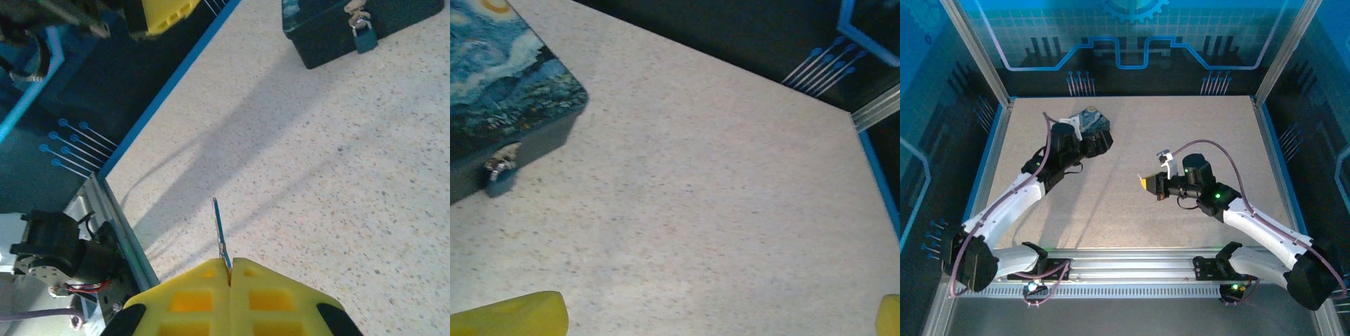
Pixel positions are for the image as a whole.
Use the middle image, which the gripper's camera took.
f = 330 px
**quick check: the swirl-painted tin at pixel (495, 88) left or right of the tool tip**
left

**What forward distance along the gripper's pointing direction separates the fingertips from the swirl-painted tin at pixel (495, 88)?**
18.5 centimetres

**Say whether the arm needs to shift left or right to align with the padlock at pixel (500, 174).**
left

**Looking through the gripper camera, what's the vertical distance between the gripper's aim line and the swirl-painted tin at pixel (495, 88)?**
2.8 centimetres up

